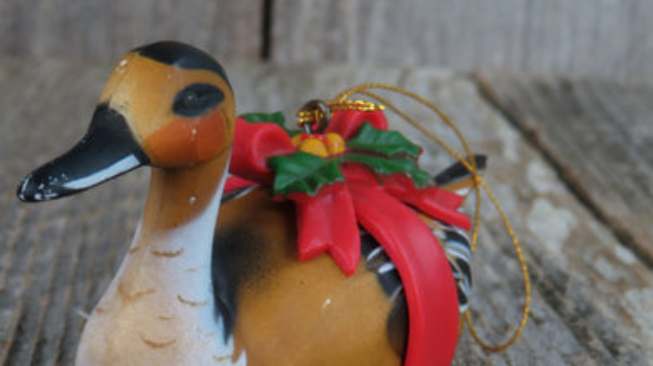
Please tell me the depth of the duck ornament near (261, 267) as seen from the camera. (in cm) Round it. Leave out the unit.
19
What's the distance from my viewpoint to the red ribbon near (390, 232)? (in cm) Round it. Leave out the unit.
19
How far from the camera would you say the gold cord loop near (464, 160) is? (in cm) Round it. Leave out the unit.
22
